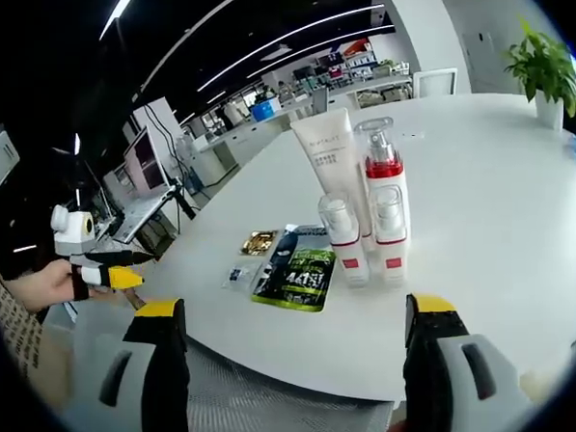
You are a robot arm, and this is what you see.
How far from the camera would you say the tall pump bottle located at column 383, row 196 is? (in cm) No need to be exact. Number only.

15

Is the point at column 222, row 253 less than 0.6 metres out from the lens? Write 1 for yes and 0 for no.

1

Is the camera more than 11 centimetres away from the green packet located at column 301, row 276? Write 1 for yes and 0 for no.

1

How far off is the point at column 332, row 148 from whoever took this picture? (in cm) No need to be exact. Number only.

19

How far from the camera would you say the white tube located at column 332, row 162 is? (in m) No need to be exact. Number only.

0.20

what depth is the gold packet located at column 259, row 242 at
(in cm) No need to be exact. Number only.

39

